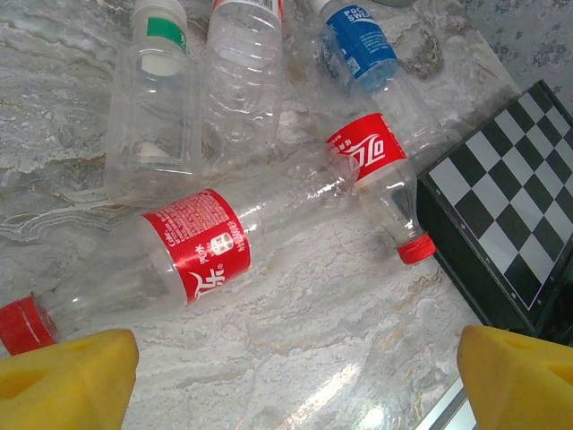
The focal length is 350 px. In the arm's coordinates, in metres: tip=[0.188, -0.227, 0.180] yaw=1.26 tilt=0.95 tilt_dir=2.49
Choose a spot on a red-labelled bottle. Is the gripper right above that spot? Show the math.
Red-labelled bottle: pixel (192, 255)
Going straight down, the gripper lands at: (190, 363)
Error right in the image ≈ -0.015 m
Error up in the image ≈ 0.053 m
Image right, in the arm's axes = (cos(yaw), sin(yaw)) = (cos(1.26), sin(1.26)) = (0.306, 0.952)
Image up, in the arm's axes = (-sin(yaw), cos(yaw)) = (-0.952, 0.306)
Move = error right · image right + error up · image up = -0.015 · (0.306, 0.952) + 0.053 · (-0.952, 0.306) = (-0.055, 0.002) m
Goal = tip + move = (0.188, -0.227) + (-0.055, 0.002) = (0.133, -0.225) m
Length of the move = √((-0.055)² + 0.002²) = 0.055 m
Lined up (within 0.02 m)? 0.055 ≥ 0.02, so no
